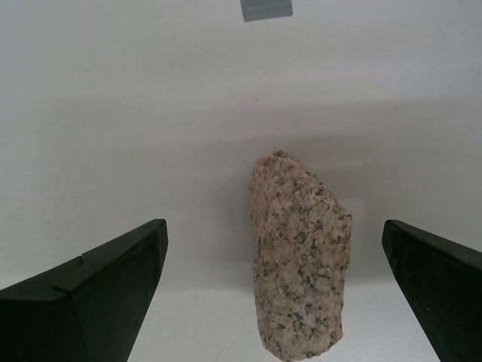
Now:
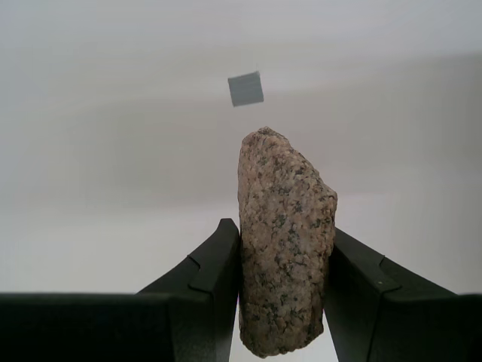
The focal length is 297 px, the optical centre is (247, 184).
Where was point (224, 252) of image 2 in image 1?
on the gripper
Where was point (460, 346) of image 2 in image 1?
on the gripper
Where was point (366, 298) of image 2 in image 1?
on the gripper
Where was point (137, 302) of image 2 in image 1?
on the gripper
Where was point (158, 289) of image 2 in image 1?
on the gripper
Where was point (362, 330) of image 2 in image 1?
on the gripper
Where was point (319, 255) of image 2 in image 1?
on the gripper
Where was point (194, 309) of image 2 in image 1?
on the gripper
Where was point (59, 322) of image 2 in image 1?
on the gripper
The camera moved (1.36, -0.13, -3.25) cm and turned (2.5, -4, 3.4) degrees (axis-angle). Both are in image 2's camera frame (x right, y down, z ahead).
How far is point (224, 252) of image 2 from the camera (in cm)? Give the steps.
Match in image 1: it moves with the camera, so can't triangulate
Depth by eye ≈ 7.7 cm
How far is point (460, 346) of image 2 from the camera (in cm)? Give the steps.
Match in image 1: it moves with the camera, so can't triangulate
Depth by eye ≈ 3.9 cm
